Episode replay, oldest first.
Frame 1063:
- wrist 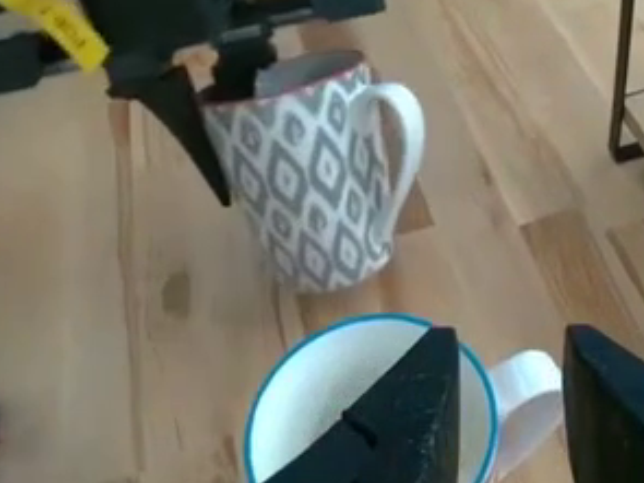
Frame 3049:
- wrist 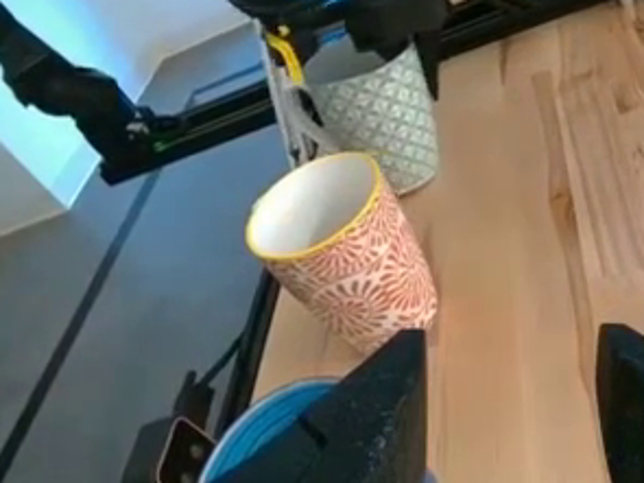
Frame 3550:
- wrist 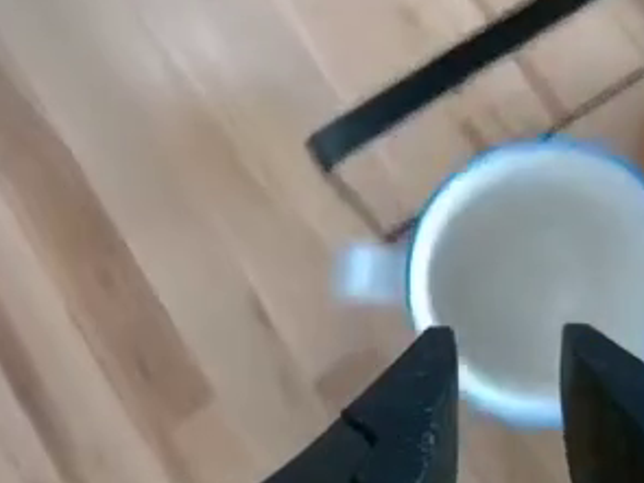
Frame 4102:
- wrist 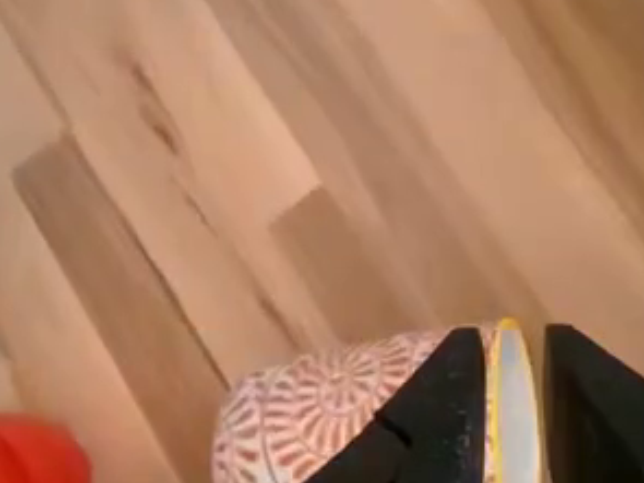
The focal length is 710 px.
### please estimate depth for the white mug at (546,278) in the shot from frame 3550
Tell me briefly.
Around 22.7 cm.

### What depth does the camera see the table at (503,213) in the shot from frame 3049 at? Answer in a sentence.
I'd estimate 47.7 cm.

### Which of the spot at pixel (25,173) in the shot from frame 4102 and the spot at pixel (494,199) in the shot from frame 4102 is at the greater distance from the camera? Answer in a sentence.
The spot at pixel (25,173) in the shot from frame 4102 is further away.

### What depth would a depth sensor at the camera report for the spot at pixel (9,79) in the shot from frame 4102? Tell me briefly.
Maybe 38.8 cm.

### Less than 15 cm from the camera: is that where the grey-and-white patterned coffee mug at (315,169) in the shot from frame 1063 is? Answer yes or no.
No.

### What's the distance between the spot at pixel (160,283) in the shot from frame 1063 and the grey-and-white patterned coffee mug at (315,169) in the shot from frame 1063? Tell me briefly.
14.8 cm

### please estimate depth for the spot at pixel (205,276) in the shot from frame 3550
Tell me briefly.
Roughly 38.0 cm.

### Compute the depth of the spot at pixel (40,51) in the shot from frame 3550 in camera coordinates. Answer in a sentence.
The spot at pixel (40,51) in the shot from frame 3550 sits about 41.1 cm away.

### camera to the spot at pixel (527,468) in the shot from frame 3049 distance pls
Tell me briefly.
Depth: 33.6 cm.

